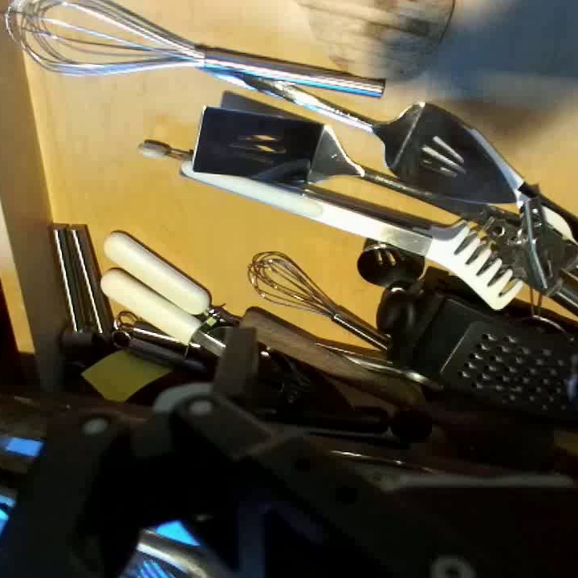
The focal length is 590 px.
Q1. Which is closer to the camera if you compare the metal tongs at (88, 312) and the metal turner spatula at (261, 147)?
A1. Pretty sure it's the metal turner spatula.

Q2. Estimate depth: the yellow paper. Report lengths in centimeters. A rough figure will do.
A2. About 58cm from the camera.

